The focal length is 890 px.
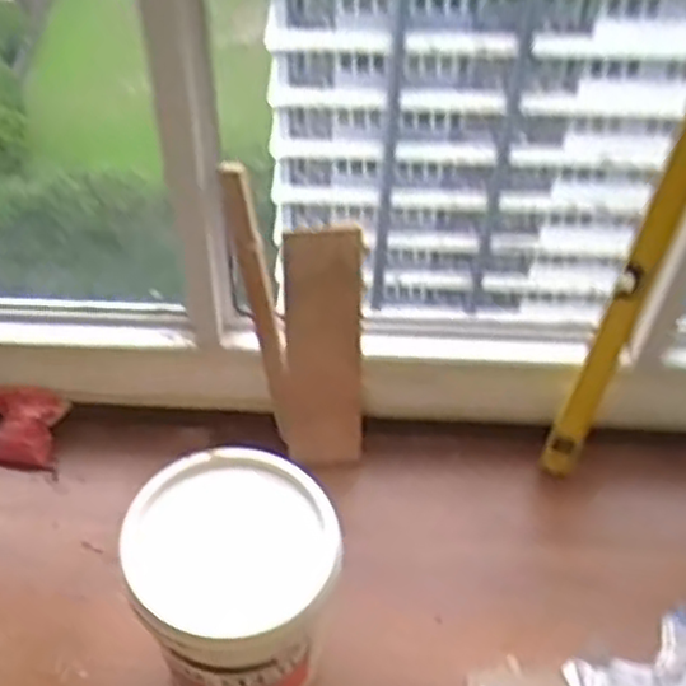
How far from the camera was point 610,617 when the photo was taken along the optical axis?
1.586m

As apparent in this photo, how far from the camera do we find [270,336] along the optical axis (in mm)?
1582

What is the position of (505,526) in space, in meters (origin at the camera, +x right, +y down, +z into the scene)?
(0.299, 0.338, 1.637)

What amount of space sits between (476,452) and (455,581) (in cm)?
24.8

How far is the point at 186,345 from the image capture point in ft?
5.234

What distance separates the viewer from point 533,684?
1.433m

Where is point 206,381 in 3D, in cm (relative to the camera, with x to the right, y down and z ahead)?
(-25.3, 7.1, 164.0)

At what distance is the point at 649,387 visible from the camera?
165.2cm

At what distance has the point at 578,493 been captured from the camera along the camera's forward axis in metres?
1.675

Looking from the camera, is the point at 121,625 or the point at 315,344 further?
the point at 315,344

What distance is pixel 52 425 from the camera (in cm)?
169.1

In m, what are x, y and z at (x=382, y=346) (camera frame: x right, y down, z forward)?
(0.070, 0.009, 1.623)

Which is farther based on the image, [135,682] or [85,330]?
[85,330]

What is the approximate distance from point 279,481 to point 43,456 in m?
0.646

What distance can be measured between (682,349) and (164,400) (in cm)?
94.8

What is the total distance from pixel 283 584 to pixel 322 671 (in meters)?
0.324

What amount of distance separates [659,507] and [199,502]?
904mm

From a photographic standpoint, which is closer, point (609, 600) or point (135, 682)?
point (135, 682)

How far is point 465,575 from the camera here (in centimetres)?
158.0

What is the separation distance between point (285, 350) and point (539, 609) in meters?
0.648

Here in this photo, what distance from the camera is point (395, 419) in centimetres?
167.7
